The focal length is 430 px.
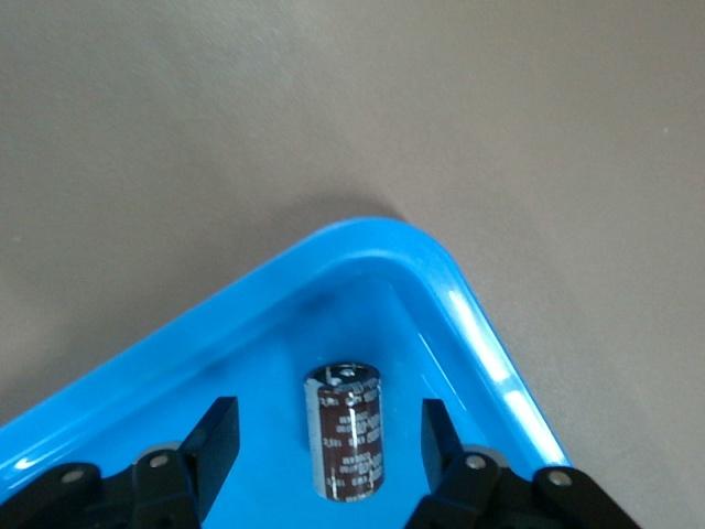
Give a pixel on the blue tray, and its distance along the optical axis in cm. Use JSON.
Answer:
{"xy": [463, 298], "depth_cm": 14.9}

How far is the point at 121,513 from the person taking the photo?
4.03 inches

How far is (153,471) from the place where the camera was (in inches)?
4.22

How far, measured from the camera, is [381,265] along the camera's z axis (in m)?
0.153

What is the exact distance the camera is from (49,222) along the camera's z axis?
0.175 meters

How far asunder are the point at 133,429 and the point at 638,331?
0.727 ft

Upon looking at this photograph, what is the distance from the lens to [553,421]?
7.55 inches

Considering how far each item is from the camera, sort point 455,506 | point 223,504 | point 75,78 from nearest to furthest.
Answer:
1. point 455,506
2. point 75,78
3. point 223,504

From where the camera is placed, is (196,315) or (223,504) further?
(223,504)

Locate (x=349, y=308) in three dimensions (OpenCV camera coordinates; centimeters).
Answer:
(-0.3, 1.6, 17.8)

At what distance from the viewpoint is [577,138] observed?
175mm

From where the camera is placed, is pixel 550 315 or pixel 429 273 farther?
pixel 550 315

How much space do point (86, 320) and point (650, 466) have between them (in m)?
0.261

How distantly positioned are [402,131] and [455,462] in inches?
4.84

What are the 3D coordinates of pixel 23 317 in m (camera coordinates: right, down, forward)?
(-0.141, 0.021, 0.180)

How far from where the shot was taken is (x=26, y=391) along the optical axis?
7.25 inches

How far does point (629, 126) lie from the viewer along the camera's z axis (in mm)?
174

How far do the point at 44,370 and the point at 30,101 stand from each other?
112 mm
